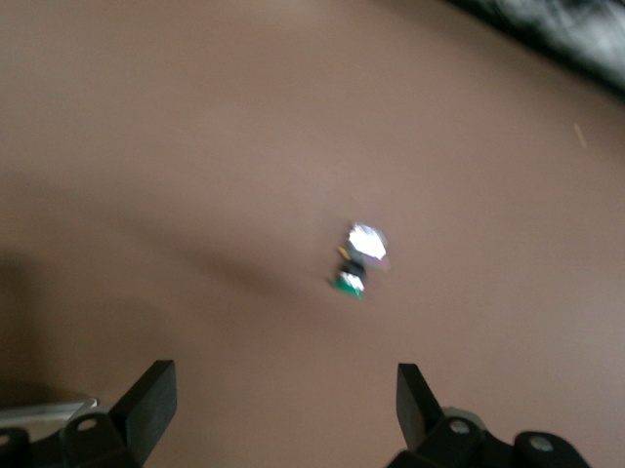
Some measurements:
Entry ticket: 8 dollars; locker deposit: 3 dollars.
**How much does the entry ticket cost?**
8 dollars

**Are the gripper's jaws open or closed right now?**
The gripper is open, with a wide gap between its two jaws.

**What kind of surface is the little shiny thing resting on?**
A plain brownish-pink surface

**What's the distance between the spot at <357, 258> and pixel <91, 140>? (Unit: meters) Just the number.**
0.326

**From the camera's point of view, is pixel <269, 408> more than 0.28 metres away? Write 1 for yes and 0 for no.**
1

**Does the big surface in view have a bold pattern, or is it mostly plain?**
It is mostly plain and smooth, with some soft shadows across it.

